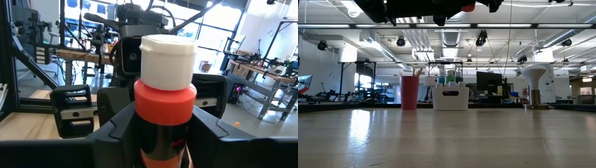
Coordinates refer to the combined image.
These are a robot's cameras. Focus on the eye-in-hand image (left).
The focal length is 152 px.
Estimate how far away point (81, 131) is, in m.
0.167
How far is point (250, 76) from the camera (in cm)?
330.4
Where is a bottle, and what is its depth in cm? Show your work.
Position in the image: (166, 112)
Edges: (135, 101), (194, 101)
Apparent size = 194 - 135 = 59 px
Actual size ~ 3.0 cm
Depth = focal length * actual size / apparent size = 152 * 3.0 / 59 = 7.7 cm
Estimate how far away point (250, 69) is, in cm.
305.1
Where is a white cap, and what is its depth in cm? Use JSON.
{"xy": [168, 60], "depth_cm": 6.4}
